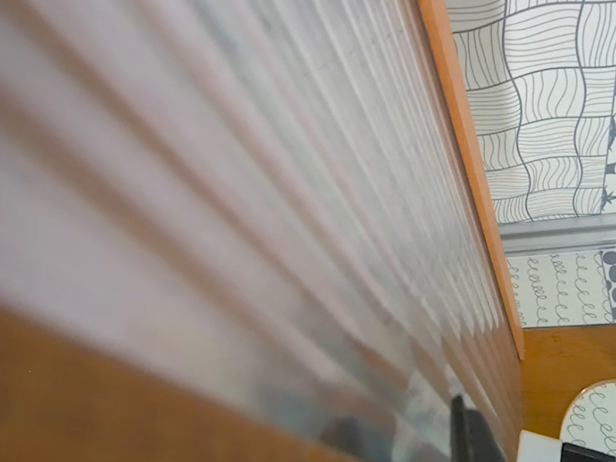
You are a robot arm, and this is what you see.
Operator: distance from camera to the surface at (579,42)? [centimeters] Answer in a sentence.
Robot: From where the picture was taken, the surface at (579,42) is about 35.2 cm away.
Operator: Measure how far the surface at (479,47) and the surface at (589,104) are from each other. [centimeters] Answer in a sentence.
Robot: As the crow flies, the surface at (479,47) to the surface at (589,104) is 12.9 cm.
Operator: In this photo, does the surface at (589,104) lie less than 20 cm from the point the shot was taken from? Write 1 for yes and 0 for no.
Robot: 0
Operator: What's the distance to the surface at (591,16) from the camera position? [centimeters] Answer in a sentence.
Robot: The surface at (591,16) has a depth from the camera of 32.9 cm.
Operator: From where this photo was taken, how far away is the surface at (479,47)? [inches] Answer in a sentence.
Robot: In camera coordinates, the surface at (479,47) has a depth of 14.6 in.
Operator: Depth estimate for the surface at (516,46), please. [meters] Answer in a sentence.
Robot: Along the camera's viewing axis, the surface at (516,46) is 0.365 m out.
